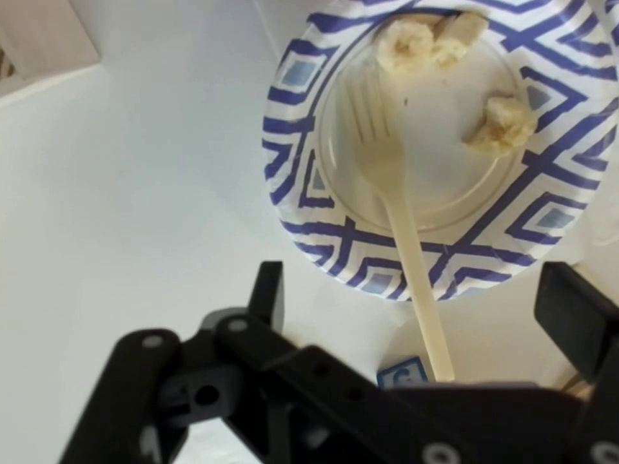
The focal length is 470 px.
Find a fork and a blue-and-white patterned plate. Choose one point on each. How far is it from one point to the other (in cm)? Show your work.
Fork: at (363, 102), depth: about 21.8 cm
Blue-and-white patterned plate: at (492, 224), depth: about 23.2 cm
Difference across the image: about 8.6 cm
Depth difference = 23.2 - 21.8 = 1.4 cm
Distance = sqrt(difference across the image^2 + depth difference^2) = sqrt(8.6^2 + 1.4^2) = 8.7 cm
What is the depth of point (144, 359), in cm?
10.1
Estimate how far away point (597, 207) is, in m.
0.251
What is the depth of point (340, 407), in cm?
8.2
